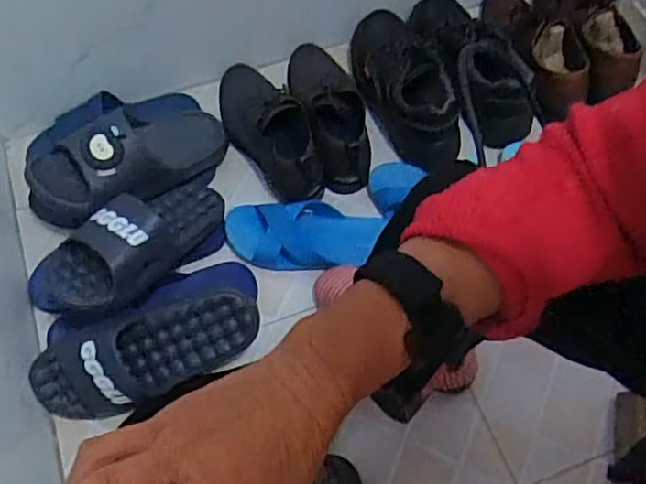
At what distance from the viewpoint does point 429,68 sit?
3.205 feet

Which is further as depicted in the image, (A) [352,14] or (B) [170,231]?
(A) [352,14]

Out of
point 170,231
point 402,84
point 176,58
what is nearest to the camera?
point 170,231

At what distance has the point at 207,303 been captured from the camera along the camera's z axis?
790mm

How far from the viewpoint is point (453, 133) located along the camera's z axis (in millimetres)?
968

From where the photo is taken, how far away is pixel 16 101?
39.33 inches

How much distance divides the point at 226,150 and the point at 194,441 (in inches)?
29.44

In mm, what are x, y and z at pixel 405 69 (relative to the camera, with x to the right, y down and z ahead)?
(122, -255, 967)

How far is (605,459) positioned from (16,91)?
0.964 meters

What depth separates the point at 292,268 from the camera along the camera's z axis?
0.903 metres

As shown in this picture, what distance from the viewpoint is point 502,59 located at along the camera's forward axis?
100.2cm

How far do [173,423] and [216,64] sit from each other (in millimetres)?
915

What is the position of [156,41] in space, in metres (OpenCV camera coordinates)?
(-0.267, -0.321, 1.043)

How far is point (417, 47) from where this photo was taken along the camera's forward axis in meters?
0.985

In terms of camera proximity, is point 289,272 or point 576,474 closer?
point 576,474

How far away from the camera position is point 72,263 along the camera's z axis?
0.763 m

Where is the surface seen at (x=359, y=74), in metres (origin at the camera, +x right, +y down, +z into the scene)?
(0.059, -0.269, 1.047)

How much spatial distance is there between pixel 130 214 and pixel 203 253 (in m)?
0.156

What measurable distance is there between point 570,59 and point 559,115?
118 mm

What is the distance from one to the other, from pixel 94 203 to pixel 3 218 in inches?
6.82

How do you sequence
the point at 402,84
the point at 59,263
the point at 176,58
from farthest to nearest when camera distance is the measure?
the point at 176,58, the point at 402,84, the point at 59,263

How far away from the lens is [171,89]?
1118 millimetres
